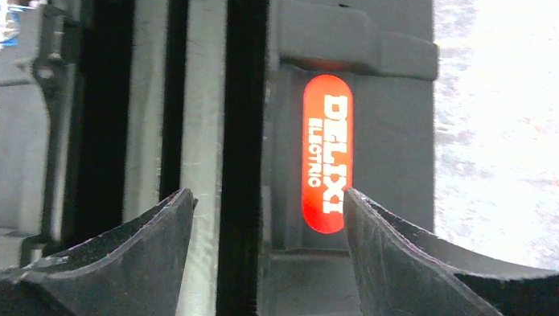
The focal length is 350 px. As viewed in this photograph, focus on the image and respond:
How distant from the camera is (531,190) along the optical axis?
0.338 meters

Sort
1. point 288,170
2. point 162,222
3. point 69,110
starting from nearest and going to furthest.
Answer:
point 162,222
point 288,170
point 69,110

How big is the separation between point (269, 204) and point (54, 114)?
0.414 feet

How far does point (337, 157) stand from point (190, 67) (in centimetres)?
9.9

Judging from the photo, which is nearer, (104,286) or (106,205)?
(104,286)

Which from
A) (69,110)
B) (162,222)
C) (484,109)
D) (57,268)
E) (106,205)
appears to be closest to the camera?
(57,268)

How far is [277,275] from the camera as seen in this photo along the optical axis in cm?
14.8

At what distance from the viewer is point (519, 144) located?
34.2 cm

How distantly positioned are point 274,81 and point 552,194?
0.326 meters

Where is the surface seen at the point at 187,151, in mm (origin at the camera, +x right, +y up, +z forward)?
(-51, 4, 193)

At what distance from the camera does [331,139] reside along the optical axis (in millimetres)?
168

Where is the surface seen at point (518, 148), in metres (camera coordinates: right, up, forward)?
(0.233, 0.009, 0.342)

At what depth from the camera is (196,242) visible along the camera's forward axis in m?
0.182

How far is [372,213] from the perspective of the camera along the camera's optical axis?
110 millimetres

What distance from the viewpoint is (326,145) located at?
0.167 meters

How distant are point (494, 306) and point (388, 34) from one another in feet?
0.511

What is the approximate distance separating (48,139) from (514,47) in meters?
0.408

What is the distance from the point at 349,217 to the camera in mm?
134

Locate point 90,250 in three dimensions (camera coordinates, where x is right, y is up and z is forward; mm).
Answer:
(-45, -22, 82)

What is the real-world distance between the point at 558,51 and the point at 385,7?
27.3cm

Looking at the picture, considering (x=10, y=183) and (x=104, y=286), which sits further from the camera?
(x=10, y=183)

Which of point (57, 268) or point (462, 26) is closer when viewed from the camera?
point (57, 268)

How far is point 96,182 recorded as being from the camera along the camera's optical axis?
8.21 inches
